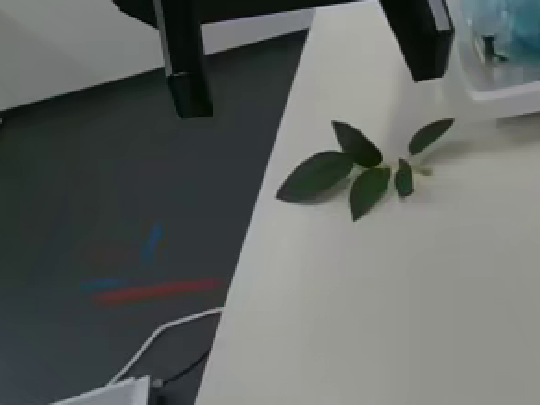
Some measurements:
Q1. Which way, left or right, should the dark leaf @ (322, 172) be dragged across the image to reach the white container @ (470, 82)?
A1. right

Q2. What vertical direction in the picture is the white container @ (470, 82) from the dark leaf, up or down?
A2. up

